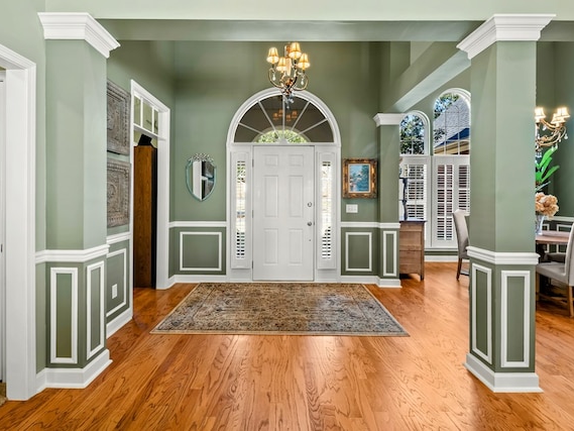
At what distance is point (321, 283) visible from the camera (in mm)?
5485

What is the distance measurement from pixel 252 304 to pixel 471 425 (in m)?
2.71

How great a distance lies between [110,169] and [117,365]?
1729 millimetres

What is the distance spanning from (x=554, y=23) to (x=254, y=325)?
11.1ft

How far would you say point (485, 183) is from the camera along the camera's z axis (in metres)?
2.57

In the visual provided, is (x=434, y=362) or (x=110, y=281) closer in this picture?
(x=434, y=362)

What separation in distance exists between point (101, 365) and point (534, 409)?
9.41 ft

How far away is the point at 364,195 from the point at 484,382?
10.9 feet

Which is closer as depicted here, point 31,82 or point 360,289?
point 31,82

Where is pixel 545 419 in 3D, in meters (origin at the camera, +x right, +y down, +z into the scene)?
(1.47, 1.16, 2.11)

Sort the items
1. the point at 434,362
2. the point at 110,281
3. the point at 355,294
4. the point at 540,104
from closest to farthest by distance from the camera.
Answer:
the point at 434,362 → the point at 110,281 → the point at 355,294 → the point at 540,104

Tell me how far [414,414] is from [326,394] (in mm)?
534

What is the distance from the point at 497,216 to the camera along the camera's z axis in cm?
244

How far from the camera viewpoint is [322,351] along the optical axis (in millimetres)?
3038

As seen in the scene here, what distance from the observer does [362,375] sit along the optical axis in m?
2.62

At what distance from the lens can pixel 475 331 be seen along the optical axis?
2.68m

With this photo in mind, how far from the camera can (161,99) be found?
4.86m

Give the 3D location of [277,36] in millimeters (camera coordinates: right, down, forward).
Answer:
(-68, -1349, 2795)

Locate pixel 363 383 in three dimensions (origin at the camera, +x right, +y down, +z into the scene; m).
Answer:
(0.52, 1.14, 2.52)

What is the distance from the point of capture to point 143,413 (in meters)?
2.15

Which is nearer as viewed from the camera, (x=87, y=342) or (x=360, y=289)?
(x=87, y=342)

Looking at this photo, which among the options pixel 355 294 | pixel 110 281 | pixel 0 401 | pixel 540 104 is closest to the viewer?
pixel 0 401

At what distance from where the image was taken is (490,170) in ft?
8.22
